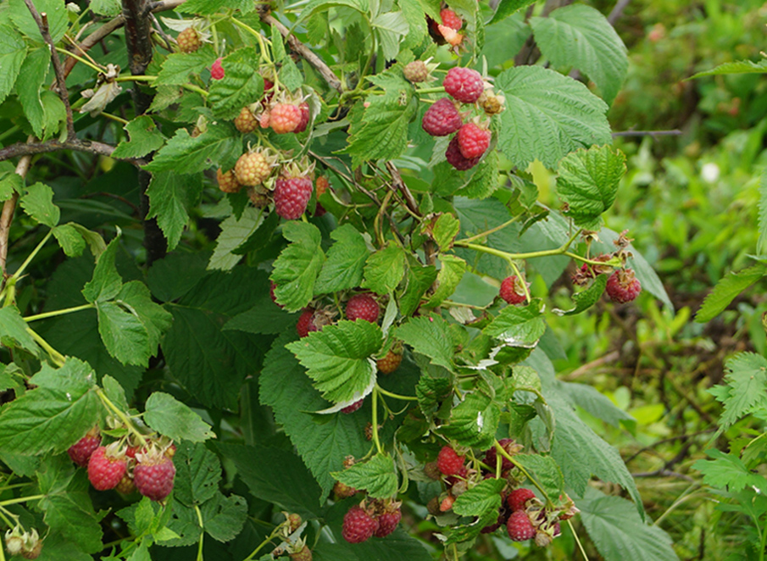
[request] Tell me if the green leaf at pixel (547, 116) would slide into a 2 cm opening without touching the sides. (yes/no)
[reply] No.
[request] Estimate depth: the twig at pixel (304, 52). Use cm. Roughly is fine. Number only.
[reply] 48
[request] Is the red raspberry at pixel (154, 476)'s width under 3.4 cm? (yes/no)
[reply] Yes.
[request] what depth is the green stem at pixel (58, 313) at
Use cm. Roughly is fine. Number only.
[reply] 47
